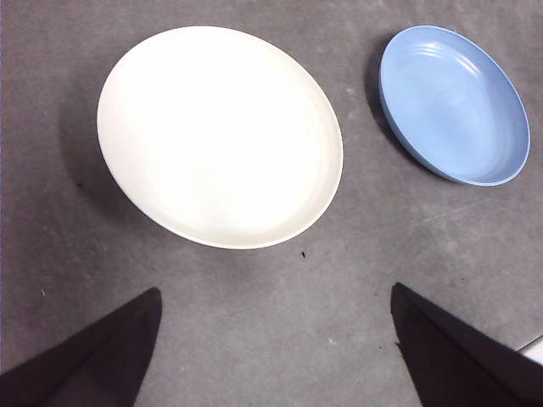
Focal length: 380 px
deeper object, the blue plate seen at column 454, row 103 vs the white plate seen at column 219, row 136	the blue plate
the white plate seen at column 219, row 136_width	200 millimetres
